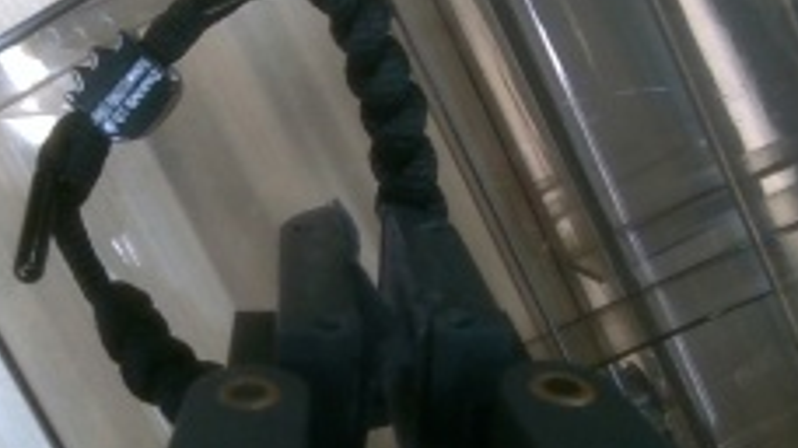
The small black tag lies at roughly 9.2 cm from the camera.
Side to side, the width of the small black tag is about 1.1 cm.
